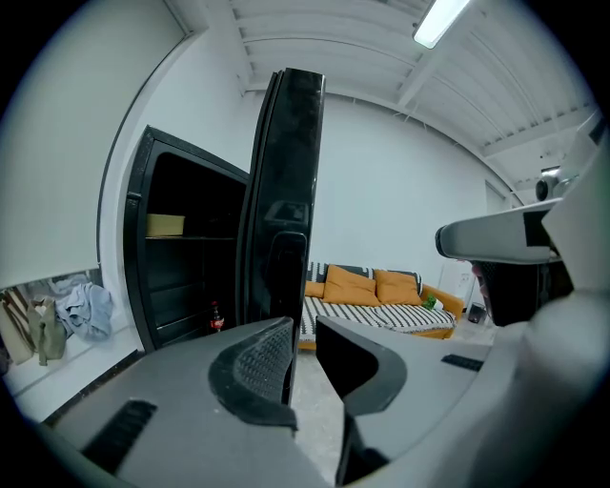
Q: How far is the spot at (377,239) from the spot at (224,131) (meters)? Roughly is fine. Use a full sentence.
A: The distance of the spot at (377,239) from the spot at (224,131) is about 2.1 m.
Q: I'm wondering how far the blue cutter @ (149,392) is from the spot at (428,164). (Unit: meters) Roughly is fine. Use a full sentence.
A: I can't answer that: there isn't a blue cutter in the photo.
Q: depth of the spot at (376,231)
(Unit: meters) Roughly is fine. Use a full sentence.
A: The picture puts the spot at (376,231) at a depth of 1.5 m.
